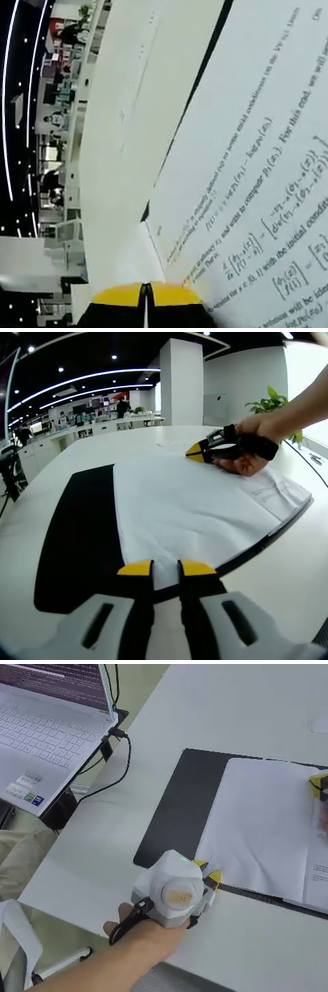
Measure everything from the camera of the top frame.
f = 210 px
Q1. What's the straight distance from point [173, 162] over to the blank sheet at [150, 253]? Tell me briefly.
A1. ~0.070 metres

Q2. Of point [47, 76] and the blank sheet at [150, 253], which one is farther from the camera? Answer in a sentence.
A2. Point [47, 76] is the farther one.

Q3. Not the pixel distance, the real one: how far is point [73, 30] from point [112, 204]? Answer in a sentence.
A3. I'd say 4.125 metres.

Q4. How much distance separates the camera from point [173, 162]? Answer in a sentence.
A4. The depth is 0.120 metres.

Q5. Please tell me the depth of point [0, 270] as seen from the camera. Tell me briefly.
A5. 2.918 metres.

